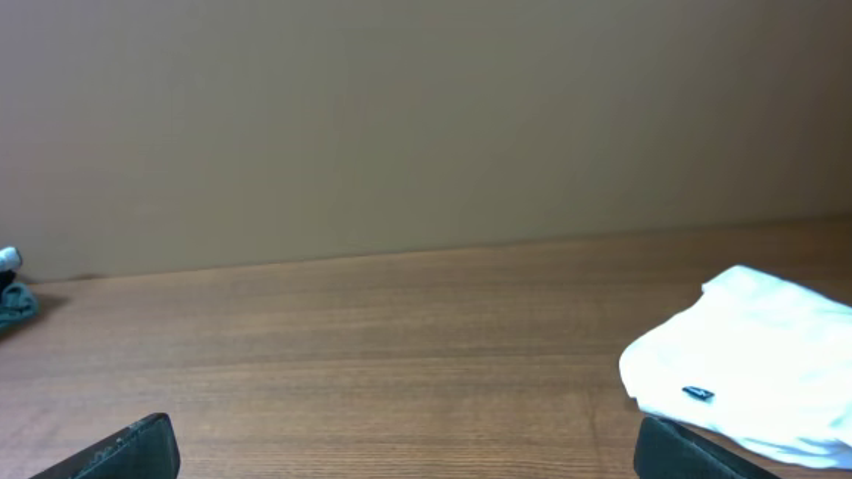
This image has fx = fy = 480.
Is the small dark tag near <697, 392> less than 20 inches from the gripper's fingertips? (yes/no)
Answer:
Yes
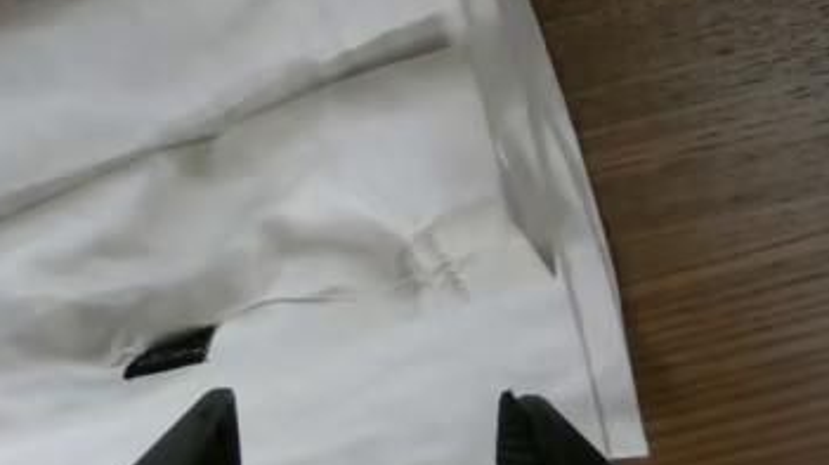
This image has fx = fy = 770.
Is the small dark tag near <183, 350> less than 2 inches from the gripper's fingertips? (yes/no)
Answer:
No
